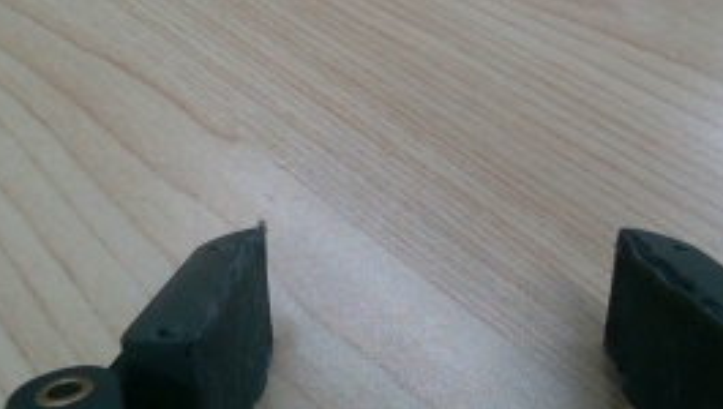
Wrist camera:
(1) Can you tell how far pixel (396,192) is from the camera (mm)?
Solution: 125 millimeters
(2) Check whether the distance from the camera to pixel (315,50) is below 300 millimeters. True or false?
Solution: True
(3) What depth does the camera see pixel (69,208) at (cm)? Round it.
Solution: 13 centimeters
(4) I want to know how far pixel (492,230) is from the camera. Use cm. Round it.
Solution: 12 centimeters
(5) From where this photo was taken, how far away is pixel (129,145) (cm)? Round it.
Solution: 13 centimeters
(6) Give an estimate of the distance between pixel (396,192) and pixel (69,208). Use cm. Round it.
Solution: 7 centimeters
